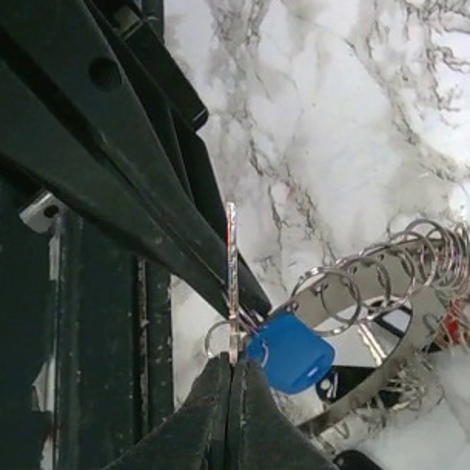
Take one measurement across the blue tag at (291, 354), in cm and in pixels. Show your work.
Actual span ~ 2.3 cm
Edge pixels: (265, 324), (317, 383)
Span in the image = sqrt((317 - 265)**2 + (383 - 324)**2) = 79 px
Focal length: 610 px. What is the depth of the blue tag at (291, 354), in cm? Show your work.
Distance = focal length * actual span / span in the image = 610 * 2.3 / 79 = 17.8 cm
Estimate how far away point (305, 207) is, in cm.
38.2
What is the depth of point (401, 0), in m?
0.403
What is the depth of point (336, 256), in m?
0.363
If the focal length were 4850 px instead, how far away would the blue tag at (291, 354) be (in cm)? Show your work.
Distance = focal length * actual span / span in the image = 4850 * 2.3 / 79 = 141.2 cm
